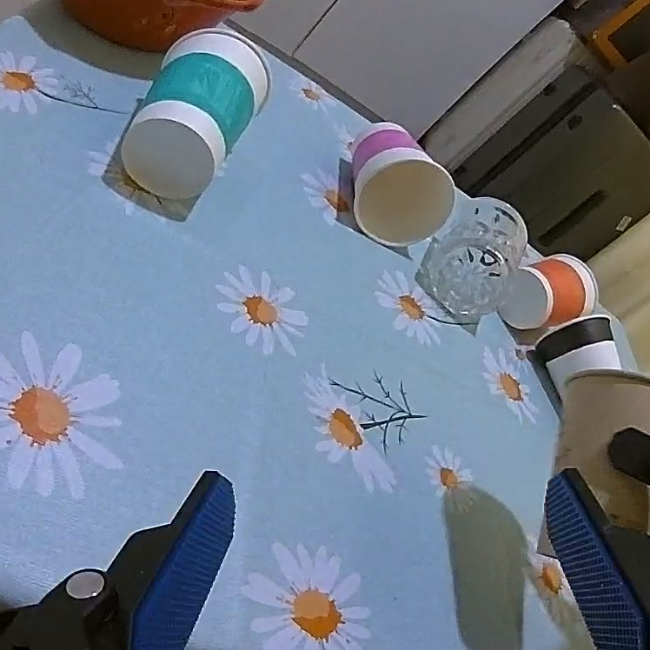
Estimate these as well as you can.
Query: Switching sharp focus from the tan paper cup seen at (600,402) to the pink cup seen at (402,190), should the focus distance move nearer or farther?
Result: farther
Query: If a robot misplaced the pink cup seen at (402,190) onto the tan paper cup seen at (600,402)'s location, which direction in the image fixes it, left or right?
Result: left
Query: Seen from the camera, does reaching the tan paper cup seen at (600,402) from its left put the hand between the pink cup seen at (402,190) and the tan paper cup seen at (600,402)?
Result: yes
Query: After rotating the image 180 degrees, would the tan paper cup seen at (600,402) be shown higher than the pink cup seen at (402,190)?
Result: yes
